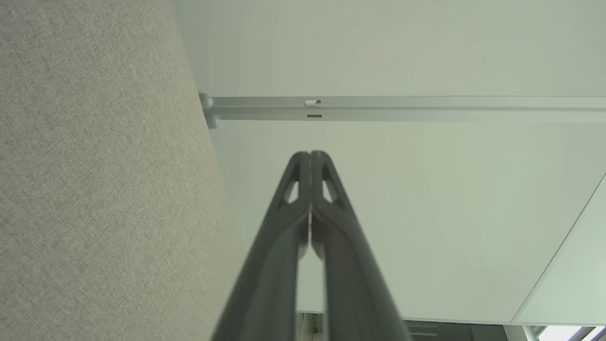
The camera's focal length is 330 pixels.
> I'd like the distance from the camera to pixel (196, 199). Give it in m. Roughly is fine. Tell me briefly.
About 0.40m from the camera.
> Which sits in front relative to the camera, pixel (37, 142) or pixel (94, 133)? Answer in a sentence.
I'd say pixel (37, 142).
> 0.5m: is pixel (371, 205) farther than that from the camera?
yes
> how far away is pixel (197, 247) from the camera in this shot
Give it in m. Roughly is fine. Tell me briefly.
About 0.41m from the camera.
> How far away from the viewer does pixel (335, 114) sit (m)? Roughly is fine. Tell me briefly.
Close to 0.72m.
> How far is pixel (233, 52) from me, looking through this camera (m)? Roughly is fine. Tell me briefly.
0.65m.
